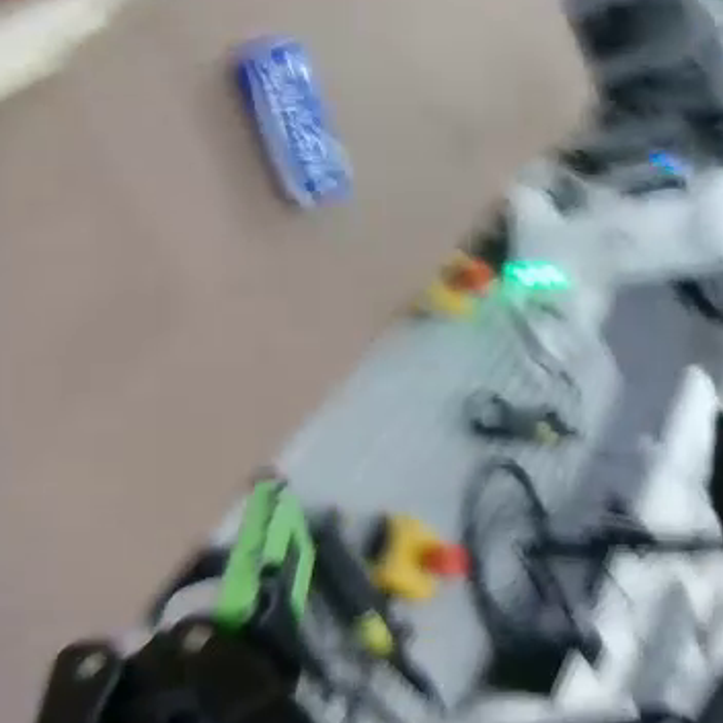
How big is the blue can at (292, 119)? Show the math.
Real size ~ 14.1 cm
Opposite edges: (260, 40), (326, 204)
Size in pixels = sqrt((326 - 260)**2 + (204 - 40)**2) = 177 px
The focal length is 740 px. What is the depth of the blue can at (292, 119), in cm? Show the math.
Depth = focal length * real size / size in pixels = 740 * 14.1 / 177 = 58.9 cm
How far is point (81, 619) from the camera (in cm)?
39.6
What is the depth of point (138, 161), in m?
0.490
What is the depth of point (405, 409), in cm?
87.8
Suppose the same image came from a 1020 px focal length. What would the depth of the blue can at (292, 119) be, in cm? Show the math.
Depth = focal length * real size / size in pixels = 1020 * 14.1 / 177 = 81.3 cm
